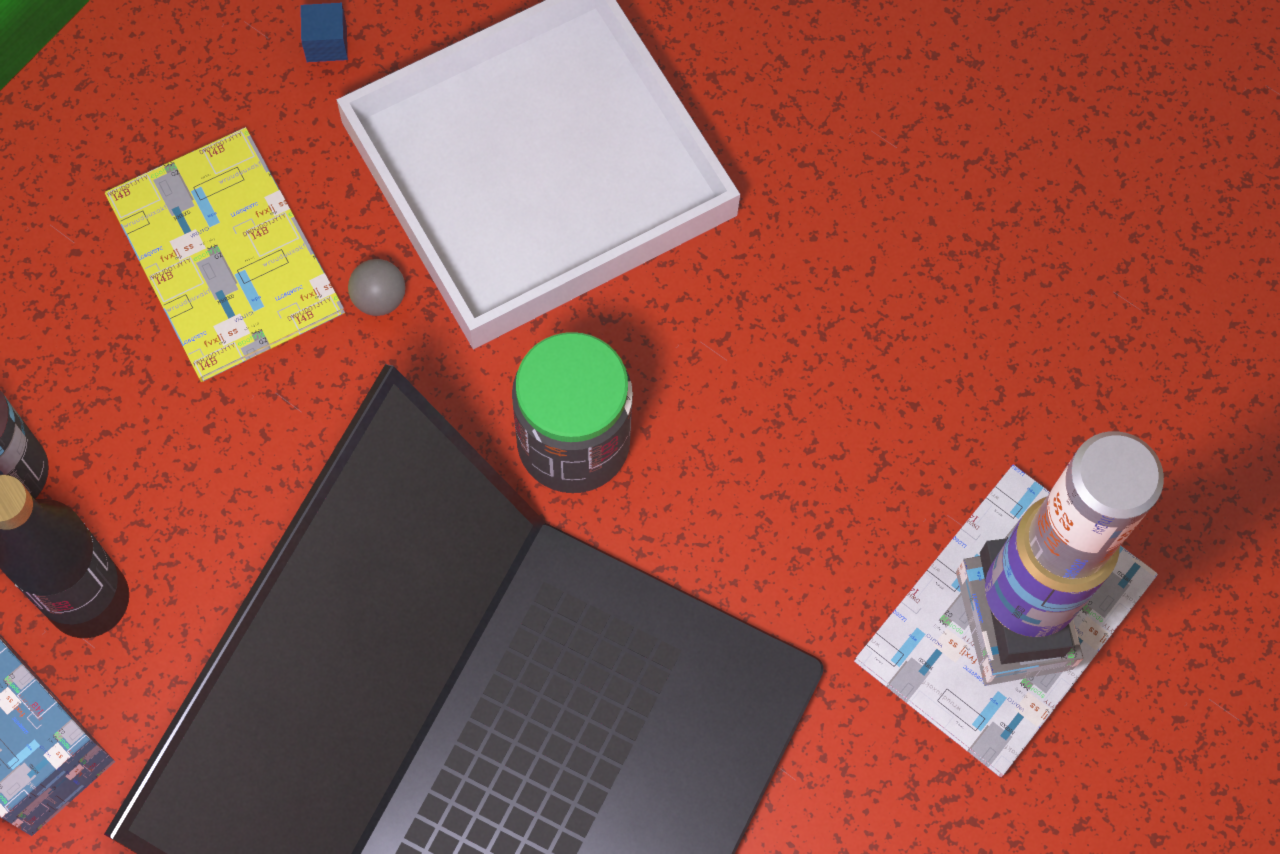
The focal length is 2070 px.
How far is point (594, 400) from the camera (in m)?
1.424
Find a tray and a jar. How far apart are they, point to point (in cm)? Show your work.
Tray: at (537, 161), depth ~ 161.8 cm
Jar: at (572, 412), depth ~ 142.1 cm
Offset in the image plane ~ 20.0 cm
Depth offset = 161.8 - 142.1 = 19.7 cm
Distance = sqrt(offset in the image plane**2 + depth offset**2) = sqrt(20.0**2 + 19.7**2) = 28.1 cm
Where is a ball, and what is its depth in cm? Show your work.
Pixel: (376, 287)
Opposite edges: (348, 287), (404, 287)
Apparent span = 404 - 348 = 56 px
Actual span ~ 4.1 cm
Depth = focal length * actual span / apparent span = 2070 * 4.1 / 56 = 151.6 cm
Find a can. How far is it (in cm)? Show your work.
Pixel: (1095, 504)
Opposite edges: (1060, 477), (1129, 532)
Apparent span = sqrt((1129 - 1060)**2 + (532 - 477)**2) = 88 px
Actual span ~ 5.1 cm
Depth = focal length * actual span / apparent span = 2070 * 5.1 / 88 = 120.0 cm
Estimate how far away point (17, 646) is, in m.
1.480
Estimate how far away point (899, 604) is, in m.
1.492
